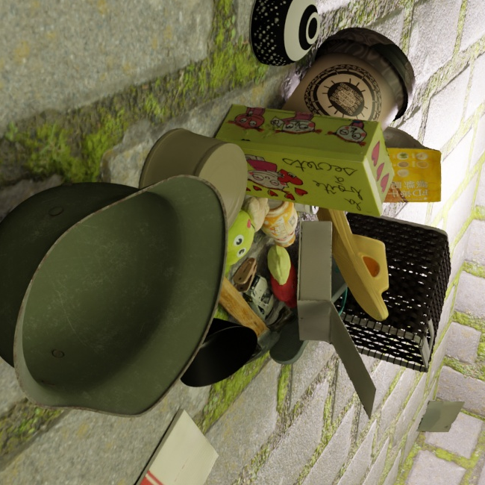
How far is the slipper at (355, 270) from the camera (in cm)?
126.0
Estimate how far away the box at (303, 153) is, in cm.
91.0
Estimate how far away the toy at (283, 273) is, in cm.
117.0
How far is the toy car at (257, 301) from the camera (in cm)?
115.9
